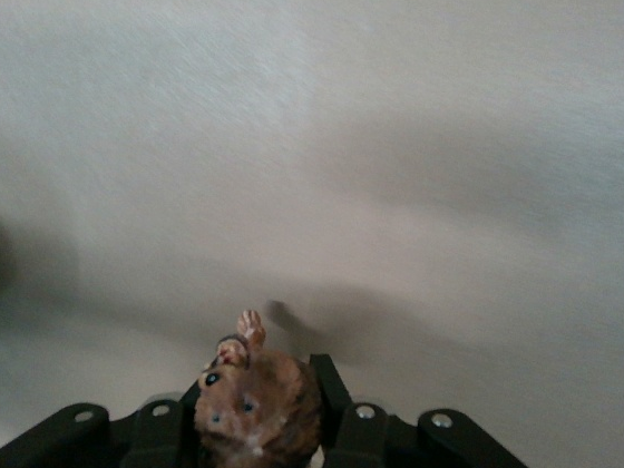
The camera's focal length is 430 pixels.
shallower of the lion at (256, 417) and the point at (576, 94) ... the lion at (256, 417)
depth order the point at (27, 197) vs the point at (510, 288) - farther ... the point at (27, 197)
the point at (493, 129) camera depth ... 5.9 in
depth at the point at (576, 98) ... 5.7 in
